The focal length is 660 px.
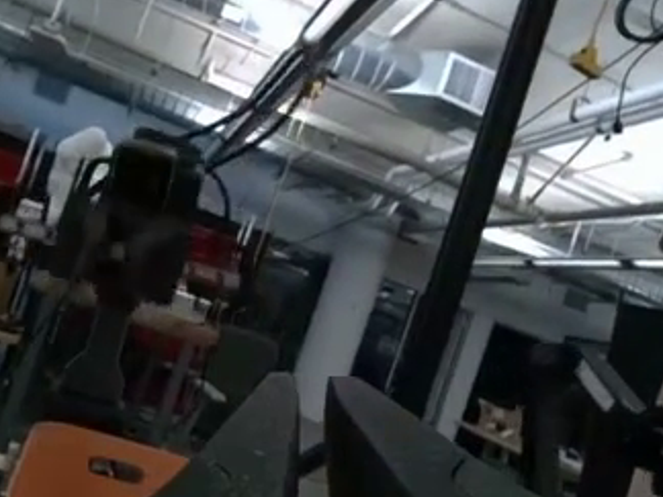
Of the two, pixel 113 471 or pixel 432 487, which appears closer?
pixel 432 487

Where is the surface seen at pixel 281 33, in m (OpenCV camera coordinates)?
(-0.290, -1.189, 3.749)

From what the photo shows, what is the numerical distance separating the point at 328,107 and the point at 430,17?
1.244m

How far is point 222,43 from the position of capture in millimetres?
4295

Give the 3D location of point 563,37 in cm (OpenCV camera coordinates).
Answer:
(105.2, -96.2, 323.4)

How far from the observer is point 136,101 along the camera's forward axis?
184.09 inches

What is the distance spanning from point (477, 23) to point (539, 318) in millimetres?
2605

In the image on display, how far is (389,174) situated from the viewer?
5.110 meters

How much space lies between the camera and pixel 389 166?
509.6 cm

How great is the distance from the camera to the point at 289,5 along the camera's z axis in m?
3.696

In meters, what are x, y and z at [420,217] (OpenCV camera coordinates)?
(0.684, -0.235, 5.383)

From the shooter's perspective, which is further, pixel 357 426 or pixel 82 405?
pixel 82 405

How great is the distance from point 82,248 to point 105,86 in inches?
181.21

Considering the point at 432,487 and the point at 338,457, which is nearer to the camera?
the point at 432,487

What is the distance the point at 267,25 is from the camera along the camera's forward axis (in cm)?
371.0

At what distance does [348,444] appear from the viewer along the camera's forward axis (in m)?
0.086

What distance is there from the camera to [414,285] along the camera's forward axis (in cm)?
525.8

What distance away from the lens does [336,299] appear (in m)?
5.075

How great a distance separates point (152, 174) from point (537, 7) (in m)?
0.585

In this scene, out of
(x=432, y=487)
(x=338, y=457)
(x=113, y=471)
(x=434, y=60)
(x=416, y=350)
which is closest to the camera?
(x=432, y=487)

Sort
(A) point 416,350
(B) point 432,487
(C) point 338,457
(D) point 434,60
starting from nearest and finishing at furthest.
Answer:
(B) point 432,487 < (C) point 338,457 < (A) point 416,350 < (D) point 434,60

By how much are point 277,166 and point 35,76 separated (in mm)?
1843

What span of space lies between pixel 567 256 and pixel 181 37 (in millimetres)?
3193
